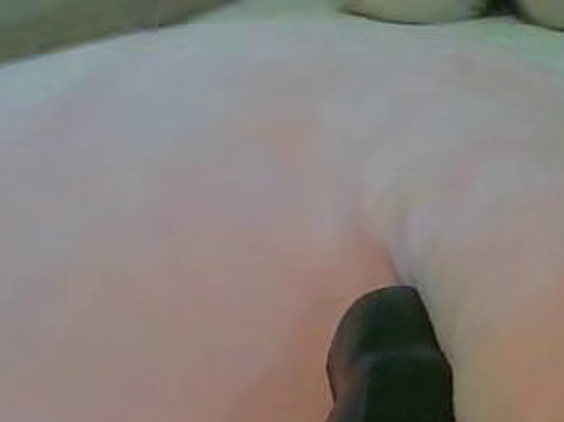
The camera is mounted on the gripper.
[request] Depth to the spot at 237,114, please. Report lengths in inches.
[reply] 6.2 inches
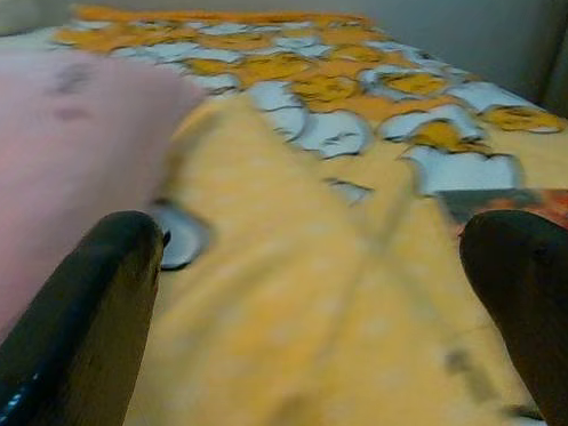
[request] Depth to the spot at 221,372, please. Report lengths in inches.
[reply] 8.5 inches
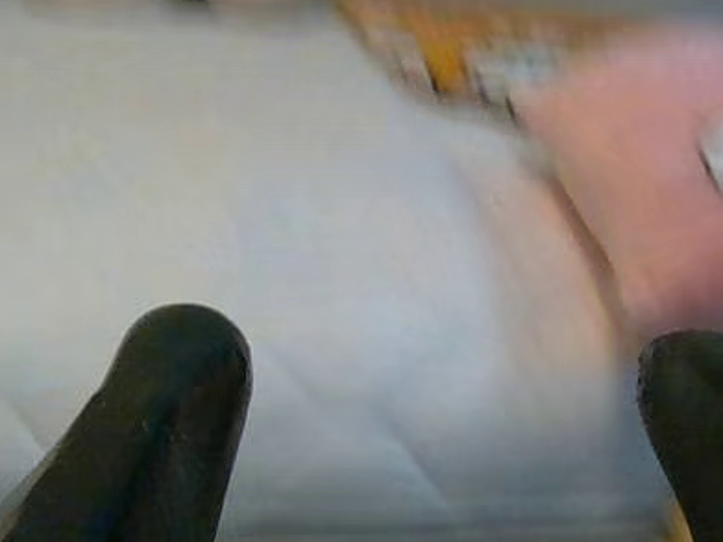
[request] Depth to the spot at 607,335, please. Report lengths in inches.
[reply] 18.0 inches
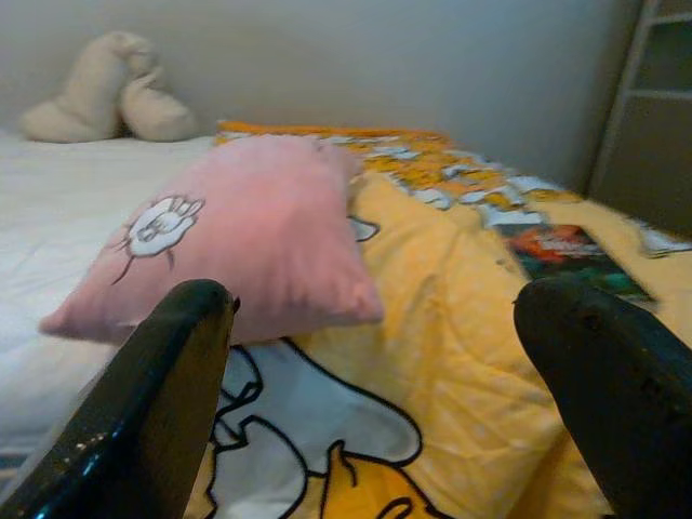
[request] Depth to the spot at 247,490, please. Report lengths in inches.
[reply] 15.2 inches
